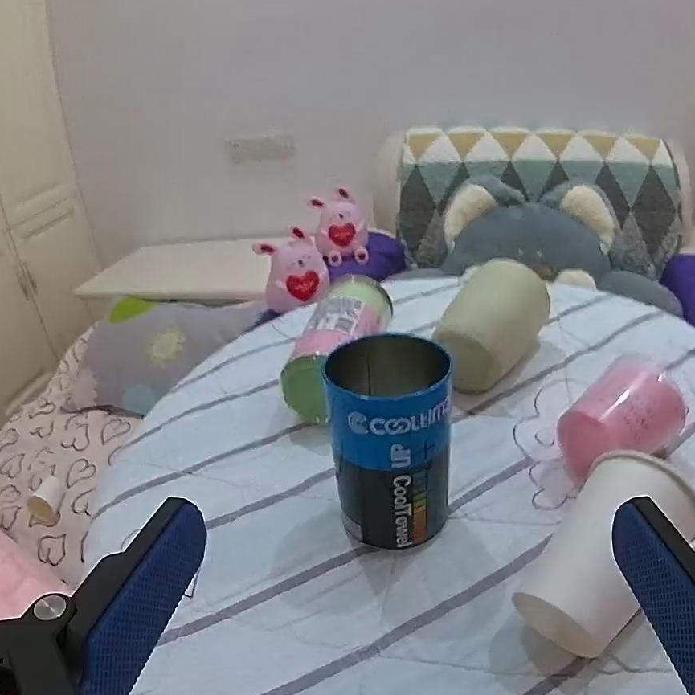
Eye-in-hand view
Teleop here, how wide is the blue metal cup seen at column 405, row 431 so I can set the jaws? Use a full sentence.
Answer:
The true width of the blue metal cup seen at column 405, row 431 is 0.057 m.
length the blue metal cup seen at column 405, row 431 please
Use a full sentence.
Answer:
The length of the blue metal cup seen at column 405, row 431 is about 0.116 m.
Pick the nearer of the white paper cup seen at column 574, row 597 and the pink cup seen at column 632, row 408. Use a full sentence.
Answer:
Of the pink cup seen at column 632, row 408 and the white paper cup seen at column 574, row 597, the one nearer the lens is the white paper cup.
